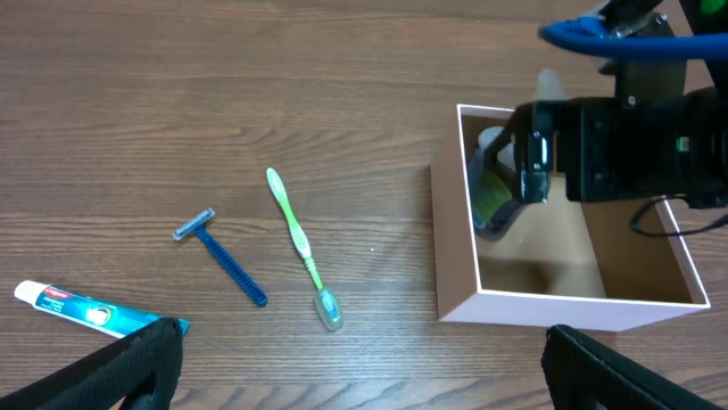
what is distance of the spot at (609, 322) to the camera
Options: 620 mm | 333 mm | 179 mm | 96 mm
333 mm
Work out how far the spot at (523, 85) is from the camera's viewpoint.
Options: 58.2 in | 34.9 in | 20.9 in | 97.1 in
20.9 in
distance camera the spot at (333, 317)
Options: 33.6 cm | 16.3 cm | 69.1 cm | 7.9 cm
33.6 cm
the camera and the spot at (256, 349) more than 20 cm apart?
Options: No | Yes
Yes
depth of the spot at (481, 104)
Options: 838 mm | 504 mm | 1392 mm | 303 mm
504 mm
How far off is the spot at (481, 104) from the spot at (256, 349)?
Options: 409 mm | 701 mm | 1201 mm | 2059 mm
409 mm
